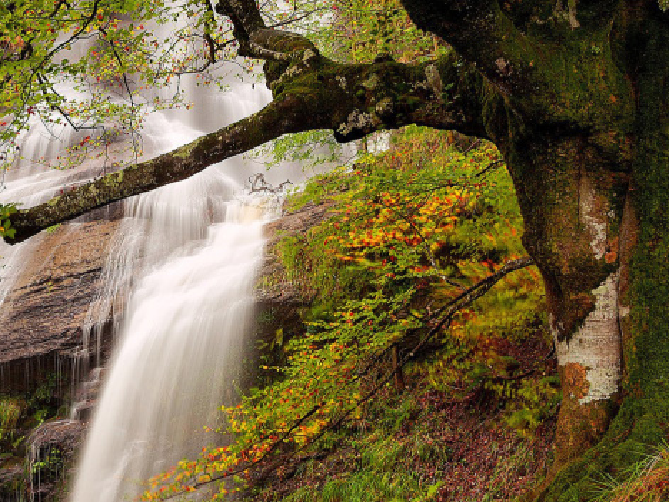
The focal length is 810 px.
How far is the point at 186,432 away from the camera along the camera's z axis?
905 cm

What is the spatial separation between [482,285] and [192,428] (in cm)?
438

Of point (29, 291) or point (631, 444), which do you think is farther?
point (29, 291)

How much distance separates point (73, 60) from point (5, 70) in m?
15.9

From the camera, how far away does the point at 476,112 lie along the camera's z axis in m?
4.66

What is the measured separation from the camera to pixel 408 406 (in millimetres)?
8130

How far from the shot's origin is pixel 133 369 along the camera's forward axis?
9858 millimetres

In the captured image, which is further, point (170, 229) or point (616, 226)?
point (170, 229)

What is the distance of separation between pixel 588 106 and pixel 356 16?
5493 mm

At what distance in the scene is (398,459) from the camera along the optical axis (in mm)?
7669

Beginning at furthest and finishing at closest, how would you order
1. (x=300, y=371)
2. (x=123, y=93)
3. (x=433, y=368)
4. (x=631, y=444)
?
(x=123, y=93)
(x=433, y=368)
(x=300, y=371)
(x=631, y=444)

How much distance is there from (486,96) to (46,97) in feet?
9.50

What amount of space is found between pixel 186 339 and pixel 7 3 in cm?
568

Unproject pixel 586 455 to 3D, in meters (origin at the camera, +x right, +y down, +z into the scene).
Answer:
(1.19, 0.98, 3.97)

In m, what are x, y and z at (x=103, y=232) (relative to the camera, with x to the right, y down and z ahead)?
(-3.58, -0.29, 12.25)

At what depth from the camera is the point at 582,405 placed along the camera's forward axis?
13.9ft

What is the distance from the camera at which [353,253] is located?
25.4ft

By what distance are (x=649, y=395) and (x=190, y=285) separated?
7.51 m

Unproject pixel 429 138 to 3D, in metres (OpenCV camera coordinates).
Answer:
(1.12, -1.35, 10.16)

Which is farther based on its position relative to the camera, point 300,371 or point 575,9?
point 300,371

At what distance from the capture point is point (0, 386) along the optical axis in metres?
10.7

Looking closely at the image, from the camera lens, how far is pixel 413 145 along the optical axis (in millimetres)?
10107

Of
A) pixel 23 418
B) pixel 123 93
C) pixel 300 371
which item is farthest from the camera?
pixel 123 93
